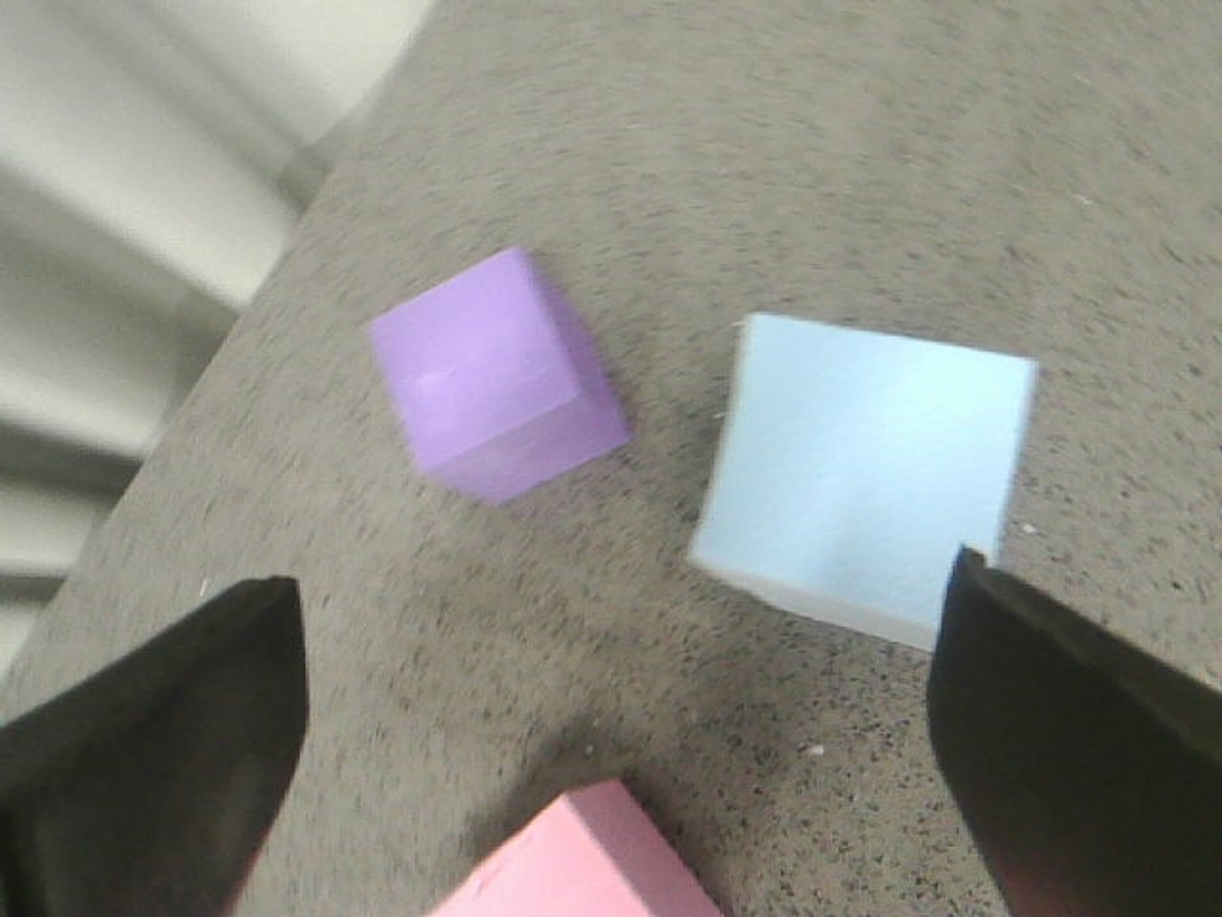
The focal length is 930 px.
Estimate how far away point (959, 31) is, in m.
0.35
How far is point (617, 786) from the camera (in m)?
0.30
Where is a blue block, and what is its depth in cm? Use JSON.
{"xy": [867, 457], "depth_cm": 19.4}
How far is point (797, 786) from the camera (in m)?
0.29
